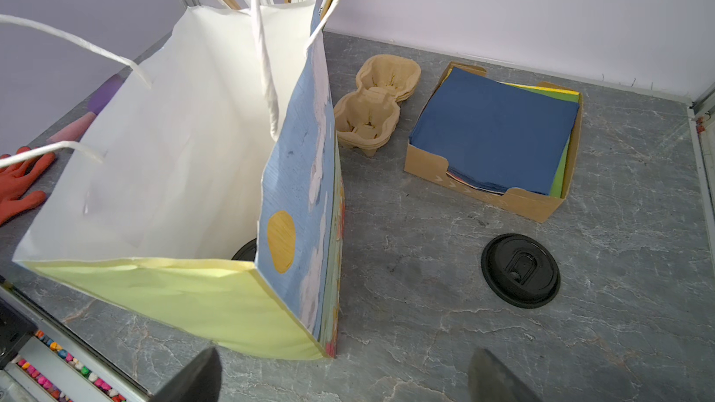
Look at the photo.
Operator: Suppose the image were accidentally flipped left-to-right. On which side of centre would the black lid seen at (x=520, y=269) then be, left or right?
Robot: Left.
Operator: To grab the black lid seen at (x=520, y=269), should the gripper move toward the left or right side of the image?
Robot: Right.
